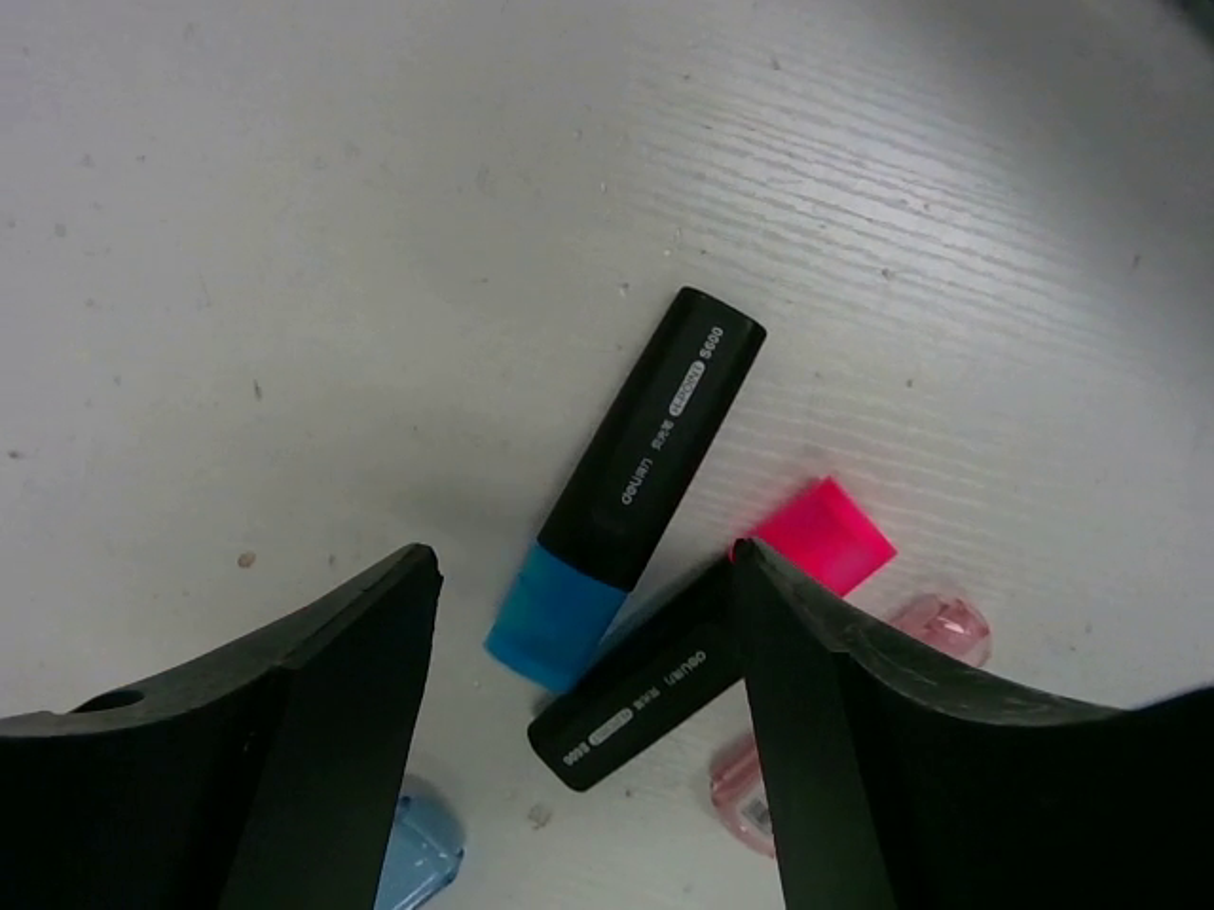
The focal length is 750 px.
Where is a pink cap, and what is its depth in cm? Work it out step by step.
Position in the image: (820, 529)
Opposite edges: (785, 502), (857, 585)
Size in the image = √((857 - 785)² + (585 - 502)²) = 110 px
True size ≈ 2.7 cm
Depth = focal length · true size / size in the image = 750 · 2.7 / 110 = 18.4 cm
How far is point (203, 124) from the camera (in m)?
0.18
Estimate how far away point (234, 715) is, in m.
0.07
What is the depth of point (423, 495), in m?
0.20
